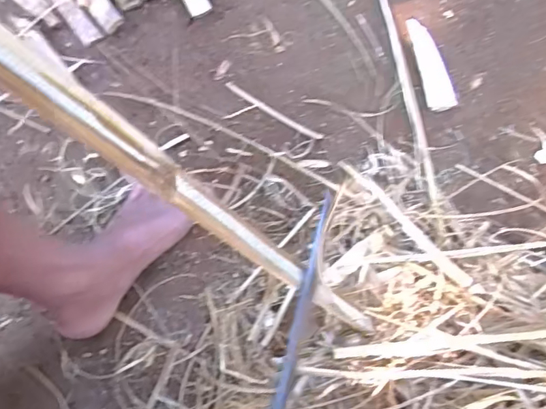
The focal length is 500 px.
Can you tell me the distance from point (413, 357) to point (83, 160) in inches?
19.01

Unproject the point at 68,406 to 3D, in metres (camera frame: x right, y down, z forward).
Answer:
(-0.230, 0.228, 0.563)

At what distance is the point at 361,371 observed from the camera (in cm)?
55.3

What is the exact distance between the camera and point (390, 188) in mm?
689

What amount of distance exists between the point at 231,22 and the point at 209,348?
0.52 m

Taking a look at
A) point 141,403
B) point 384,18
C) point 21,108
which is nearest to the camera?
point 141,403

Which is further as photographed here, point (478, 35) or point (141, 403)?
point (478, 35)

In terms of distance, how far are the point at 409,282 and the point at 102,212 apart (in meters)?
0.40

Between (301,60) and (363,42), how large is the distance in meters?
0.10

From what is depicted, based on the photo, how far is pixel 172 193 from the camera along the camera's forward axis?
32.3cm

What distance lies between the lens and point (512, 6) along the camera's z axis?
0.84 m

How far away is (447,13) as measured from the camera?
0.82 m

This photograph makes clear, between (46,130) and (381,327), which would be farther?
(46,130)

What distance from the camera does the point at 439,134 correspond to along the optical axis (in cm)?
72.8

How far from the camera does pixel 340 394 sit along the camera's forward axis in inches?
21.45

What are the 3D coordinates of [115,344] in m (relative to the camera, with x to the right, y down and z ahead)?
(-0.186, 0.165, 0.590)

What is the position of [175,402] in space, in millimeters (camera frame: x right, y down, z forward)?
(-112, 226, 571)

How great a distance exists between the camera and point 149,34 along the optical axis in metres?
0.80

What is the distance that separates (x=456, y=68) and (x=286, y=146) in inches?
11.84

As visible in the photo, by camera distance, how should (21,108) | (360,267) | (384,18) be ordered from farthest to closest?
(384,18)
(21,108)
(360,267)

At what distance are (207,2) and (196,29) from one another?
0.04 meters

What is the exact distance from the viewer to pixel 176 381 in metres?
0.58
